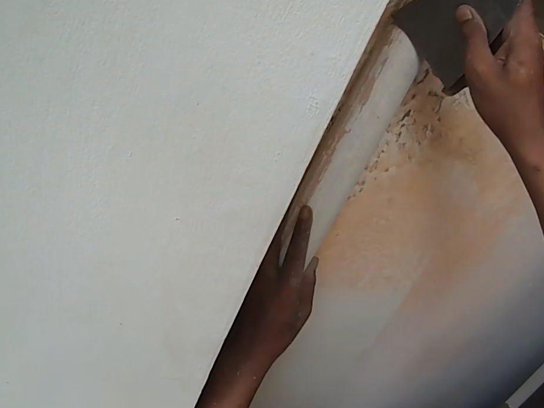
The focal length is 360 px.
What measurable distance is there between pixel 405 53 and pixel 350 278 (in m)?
0.279

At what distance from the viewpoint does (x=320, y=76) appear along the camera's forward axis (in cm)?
15.0

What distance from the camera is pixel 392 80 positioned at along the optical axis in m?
0.266

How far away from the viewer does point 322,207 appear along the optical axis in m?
0.305

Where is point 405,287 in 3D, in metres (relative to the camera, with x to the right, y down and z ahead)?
(0.194, 0.122, 0.494)

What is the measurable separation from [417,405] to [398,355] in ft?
1.384

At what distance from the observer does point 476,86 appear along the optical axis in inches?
7.84

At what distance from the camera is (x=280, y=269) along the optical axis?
314mm

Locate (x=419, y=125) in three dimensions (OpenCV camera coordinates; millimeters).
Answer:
(152, -83, 348)

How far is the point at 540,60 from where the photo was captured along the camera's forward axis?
0.177m

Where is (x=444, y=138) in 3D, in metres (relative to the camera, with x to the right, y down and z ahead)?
(0.190, -0.075, 0.367)

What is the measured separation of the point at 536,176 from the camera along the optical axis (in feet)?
0.658

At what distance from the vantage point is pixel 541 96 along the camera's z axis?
0.621 feet

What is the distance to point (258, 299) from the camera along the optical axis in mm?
310
